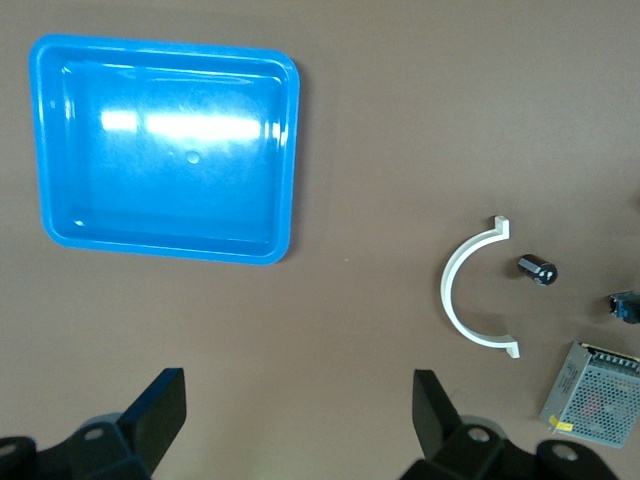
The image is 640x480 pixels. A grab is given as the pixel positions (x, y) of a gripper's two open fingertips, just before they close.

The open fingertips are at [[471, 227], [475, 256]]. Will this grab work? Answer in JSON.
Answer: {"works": true}

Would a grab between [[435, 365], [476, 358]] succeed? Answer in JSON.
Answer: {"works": false, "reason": "misses"}

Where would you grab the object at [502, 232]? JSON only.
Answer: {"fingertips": [[432, 297], [455, 294]]}

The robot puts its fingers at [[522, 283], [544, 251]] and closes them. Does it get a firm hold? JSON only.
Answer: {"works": true}

